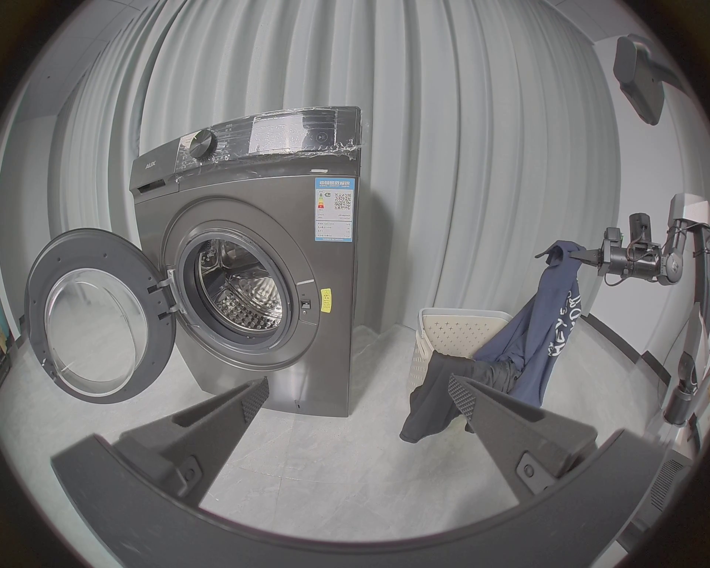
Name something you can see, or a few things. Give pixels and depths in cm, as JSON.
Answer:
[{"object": "washing machine", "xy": [296, 222], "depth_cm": 32.6}, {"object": "steel drum", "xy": [239, 286], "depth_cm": 70.9}]

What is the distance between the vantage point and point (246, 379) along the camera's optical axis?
51.1cm

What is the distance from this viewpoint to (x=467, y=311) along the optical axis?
2.064ft

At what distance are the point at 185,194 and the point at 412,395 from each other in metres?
0.754

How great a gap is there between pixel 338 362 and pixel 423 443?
427mm

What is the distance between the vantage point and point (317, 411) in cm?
55.8

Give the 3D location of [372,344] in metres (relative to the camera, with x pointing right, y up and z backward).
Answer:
(0.092, -0.316, -0.958)

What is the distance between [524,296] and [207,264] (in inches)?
69.44

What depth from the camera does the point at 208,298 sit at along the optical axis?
49.4 cm

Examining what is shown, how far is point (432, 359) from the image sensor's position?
0.420 metres

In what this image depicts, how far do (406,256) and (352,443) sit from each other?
844 millimetres

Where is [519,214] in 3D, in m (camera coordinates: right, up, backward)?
(0.913, 0.380, -0.833)

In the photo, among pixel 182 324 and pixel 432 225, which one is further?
pixel 432 225

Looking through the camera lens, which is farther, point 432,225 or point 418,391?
point 432,225

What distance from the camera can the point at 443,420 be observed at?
0.411 m

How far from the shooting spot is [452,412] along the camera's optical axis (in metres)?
0.410

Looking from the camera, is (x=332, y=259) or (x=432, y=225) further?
(x=432, y=225)

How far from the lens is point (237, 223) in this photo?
33.9 cm
